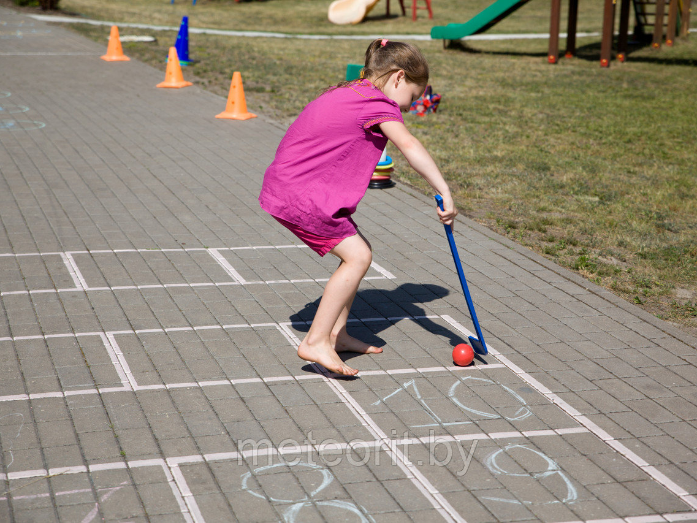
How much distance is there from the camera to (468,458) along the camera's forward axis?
3720 millimetres

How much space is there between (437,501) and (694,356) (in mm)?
2546

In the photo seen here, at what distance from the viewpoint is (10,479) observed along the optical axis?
11.2ft

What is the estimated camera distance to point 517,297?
228 inches

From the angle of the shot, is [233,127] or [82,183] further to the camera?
[233,127]

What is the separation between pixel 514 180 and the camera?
904 centimetres

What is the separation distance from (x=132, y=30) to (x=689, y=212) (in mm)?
19354

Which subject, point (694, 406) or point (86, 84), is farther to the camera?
point (86, 84)

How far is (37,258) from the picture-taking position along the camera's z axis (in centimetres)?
613

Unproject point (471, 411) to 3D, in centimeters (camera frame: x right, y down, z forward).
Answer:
(70, 86, 416)

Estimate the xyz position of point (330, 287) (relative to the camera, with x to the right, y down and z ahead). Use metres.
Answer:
(-0.10, 0.15, 4.25)

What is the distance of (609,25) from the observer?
702 inches

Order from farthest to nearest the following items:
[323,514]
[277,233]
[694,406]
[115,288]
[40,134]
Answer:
[40,134] > [277,233] > [115,288] > [694,406] > [323,514]

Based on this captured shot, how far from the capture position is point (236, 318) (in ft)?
17.2

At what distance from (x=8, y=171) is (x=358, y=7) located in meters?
22.8

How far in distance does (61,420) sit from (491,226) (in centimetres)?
480

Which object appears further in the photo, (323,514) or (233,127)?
(233,127)

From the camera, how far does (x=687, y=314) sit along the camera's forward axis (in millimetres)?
5650

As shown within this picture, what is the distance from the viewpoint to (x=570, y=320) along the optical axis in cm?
542

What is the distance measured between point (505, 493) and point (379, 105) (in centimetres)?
213

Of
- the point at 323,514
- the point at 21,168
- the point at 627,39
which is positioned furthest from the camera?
the point at 627,39

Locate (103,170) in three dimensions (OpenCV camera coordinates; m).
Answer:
(-2.92, -1.09, 8.74)

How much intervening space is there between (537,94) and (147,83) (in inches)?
311
